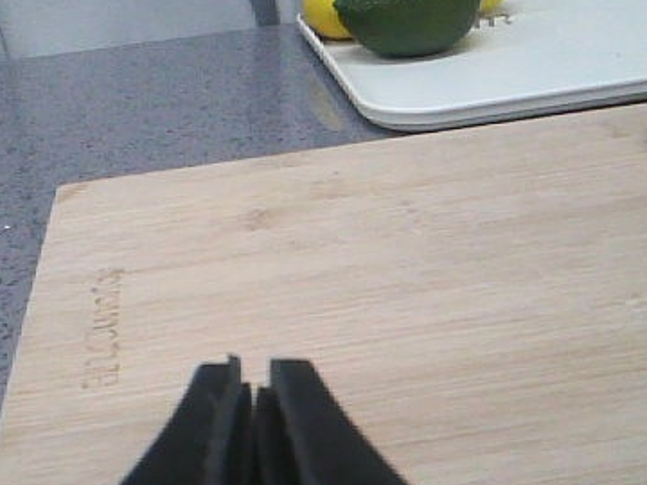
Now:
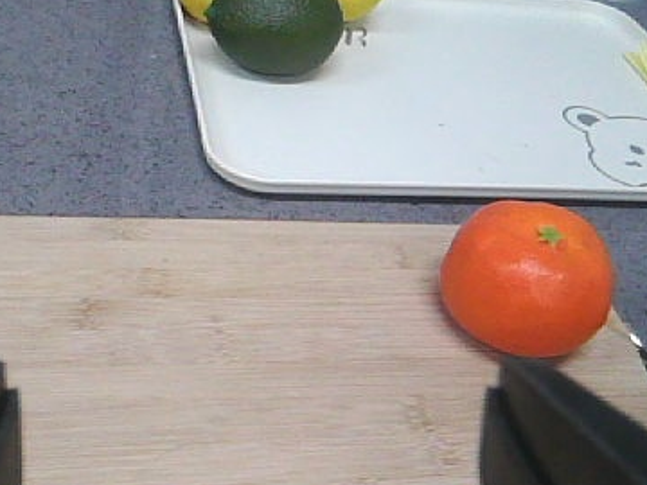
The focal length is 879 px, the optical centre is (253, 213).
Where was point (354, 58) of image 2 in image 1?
[502, 31]
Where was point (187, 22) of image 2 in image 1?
[322, 41]
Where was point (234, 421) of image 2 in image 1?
[451, 271]
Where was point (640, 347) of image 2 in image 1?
out of view
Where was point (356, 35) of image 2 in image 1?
[499, 19]
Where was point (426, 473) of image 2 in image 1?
out of view
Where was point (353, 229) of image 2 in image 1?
[544, 122]
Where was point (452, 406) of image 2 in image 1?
out of view
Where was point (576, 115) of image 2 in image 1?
out of view
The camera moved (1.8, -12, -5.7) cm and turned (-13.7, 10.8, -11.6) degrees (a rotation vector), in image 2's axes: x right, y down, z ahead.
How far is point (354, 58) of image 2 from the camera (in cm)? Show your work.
Match in image 1: (502, 31)
Lens distortion: small
With the camera's turn undone = (502, 31) rotated by (13.7, -10.8, 11.6) degrees = (396, -150)
Shift in y = -150 - 58 = -208 px
Pixels from centre = -150 - 213 = -363 px
Depth = (focal length * move down - pixels from centre * move ahead) / shift = (879 * (-12) - (-363) * (-5.7)) / (-208) = (-10548 - 2069.1) / (-208) = -12617.1 / (-208) = 60.7 cm
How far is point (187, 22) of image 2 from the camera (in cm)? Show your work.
Match in image 1: (322, 41)
Lens distortion: small
With the camera's turn undone = (322, 41) rotated by (13.7, -10.8, 11.6) degrees = (213, -189)
Shift in y = -189 - 22 = -211 px
Pixels from centre = -189 - 213 = -402 px
Depth = (focal length * move down - pixels from centre * move ahead) / shift = (879 * (-12) - (-402) * (-5.7)) / (-211) = (-10548 - 2291.4) / (-211) = -12839.4 / (-211) = 60.9 cm
